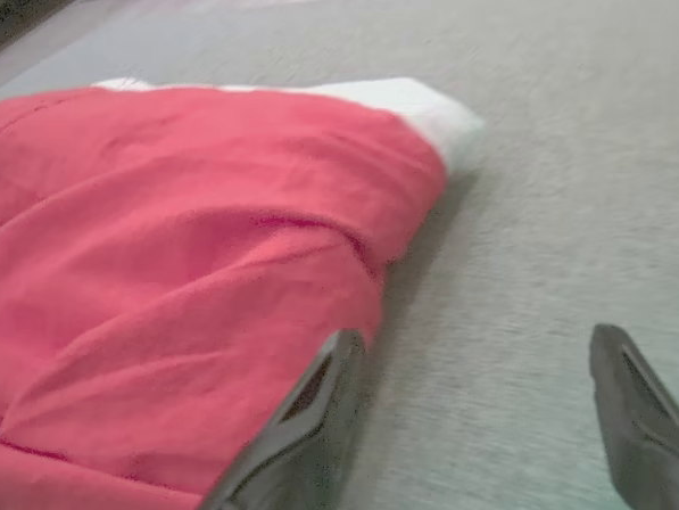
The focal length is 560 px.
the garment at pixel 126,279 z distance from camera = 15.4 cm.
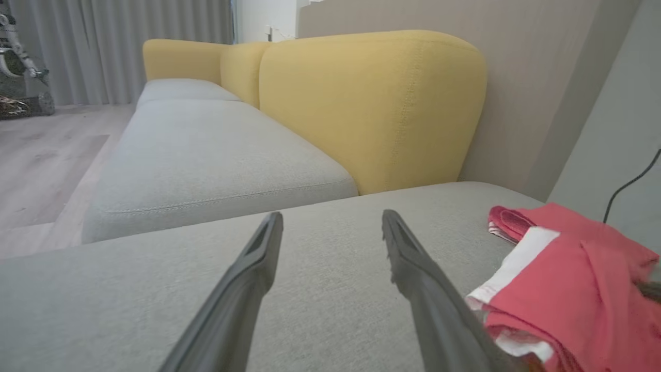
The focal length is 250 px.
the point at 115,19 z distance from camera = 246.5 cm.
